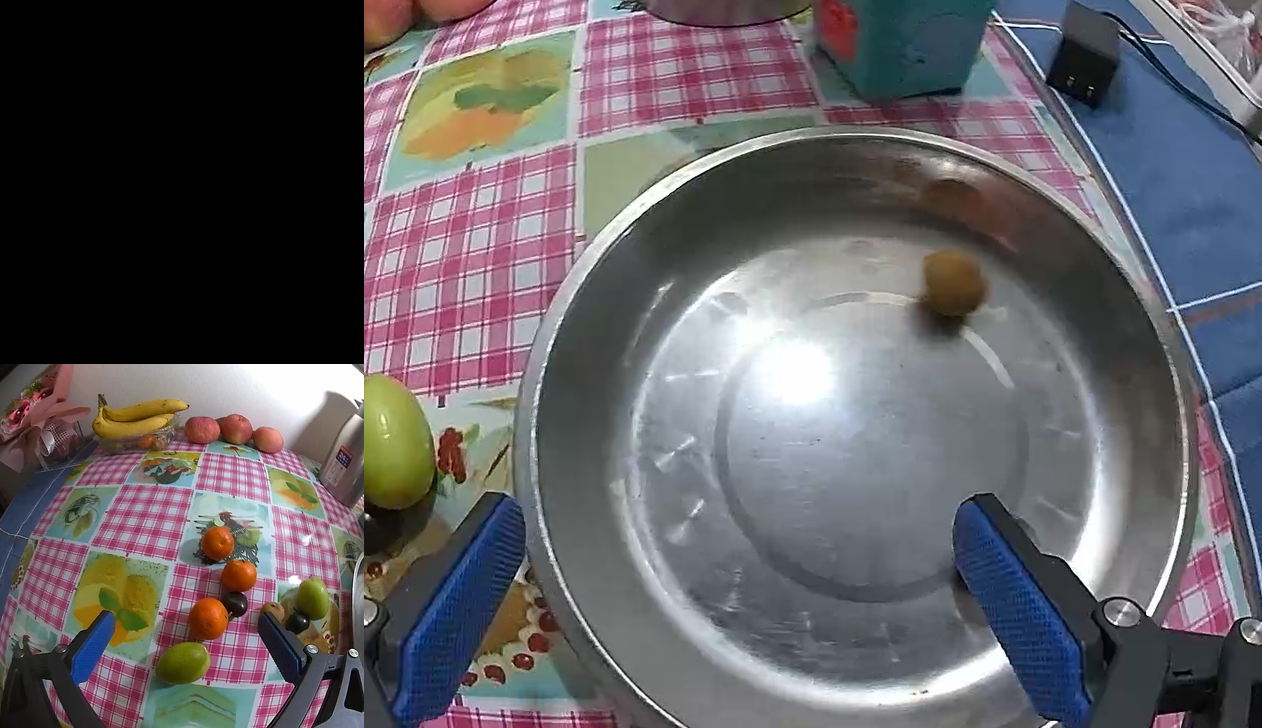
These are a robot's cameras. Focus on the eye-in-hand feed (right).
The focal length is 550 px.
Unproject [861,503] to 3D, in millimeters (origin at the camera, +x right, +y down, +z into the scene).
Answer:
(17, 47, 180)

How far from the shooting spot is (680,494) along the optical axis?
17.5 cm

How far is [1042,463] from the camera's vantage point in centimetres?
18.9

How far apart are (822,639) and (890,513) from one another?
0.156 feet

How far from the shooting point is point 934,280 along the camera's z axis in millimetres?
193

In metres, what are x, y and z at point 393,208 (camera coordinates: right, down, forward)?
(-0.215, -0.081, 0.213)

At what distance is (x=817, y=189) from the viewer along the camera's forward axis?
8.22 inches

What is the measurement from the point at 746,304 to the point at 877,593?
114mm

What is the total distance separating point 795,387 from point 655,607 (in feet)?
0.293

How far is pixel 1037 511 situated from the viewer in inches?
7.13

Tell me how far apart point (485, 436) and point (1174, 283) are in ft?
1.032

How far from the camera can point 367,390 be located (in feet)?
0.474

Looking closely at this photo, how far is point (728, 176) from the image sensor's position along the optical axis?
7.62 inches

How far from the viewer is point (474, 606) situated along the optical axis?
3.02 inches

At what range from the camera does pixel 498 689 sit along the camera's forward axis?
0.141 metres

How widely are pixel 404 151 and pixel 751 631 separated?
0.984 feet

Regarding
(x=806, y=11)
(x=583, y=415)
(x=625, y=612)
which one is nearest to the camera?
(x=625, y=612)

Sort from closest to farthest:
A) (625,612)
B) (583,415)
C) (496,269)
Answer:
(625,612) < (583,415) < (496,269)

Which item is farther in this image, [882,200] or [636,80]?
[636,80]

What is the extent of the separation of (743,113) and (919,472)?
182 millimetres

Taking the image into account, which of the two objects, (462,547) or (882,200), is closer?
(462,547)

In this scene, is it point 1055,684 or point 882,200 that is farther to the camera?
point 882,200

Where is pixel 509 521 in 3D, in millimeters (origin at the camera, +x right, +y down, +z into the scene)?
(-61, 33, 97)
